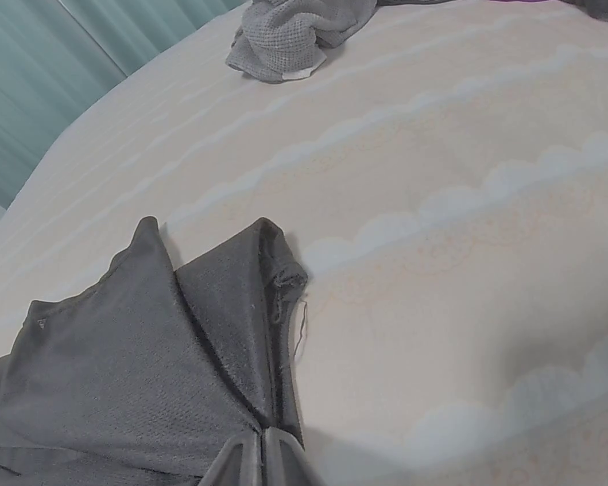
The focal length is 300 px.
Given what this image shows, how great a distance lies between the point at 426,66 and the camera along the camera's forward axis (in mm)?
187

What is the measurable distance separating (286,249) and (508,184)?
97mm

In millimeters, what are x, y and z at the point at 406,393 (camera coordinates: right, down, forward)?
(33, 45, 83)

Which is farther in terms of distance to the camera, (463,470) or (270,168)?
(270,168)

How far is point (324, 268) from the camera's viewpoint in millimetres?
121

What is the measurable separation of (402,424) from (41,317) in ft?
0.768

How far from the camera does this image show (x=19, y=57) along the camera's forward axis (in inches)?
39.41

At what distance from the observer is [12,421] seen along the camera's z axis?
0.353ft

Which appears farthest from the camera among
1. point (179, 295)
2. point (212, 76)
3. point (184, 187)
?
point (212, 76)

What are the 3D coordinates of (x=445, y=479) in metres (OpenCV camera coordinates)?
(0.042, 0.063, 0.064)

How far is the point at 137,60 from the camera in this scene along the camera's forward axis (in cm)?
120.6

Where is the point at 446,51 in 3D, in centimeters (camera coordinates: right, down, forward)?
(10.5, -13.8, 19.2)

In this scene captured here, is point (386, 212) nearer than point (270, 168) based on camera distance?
Yes

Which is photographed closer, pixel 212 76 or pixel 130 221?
pixel 130 221

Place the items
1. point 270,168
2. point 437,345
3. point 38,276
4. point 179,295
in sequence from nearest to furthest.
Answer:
point 437,345 → point 179,295 → point 270,168 → point 38,276

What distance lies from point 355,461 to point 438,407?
30 millimetres

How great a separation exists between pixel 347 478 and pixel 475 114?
0.561 feet

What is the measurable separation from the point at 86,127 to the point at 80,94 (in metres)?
0.946

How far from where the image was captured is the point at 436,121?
0.150 metres

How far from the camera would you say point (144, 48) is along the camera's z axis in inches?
46.11

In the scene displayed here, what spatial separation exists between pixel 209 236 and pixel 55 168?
27.24 inches

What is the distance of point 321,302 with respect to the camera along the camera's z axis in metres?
0.113

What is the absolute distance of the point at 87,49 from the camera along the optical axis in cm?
109.6
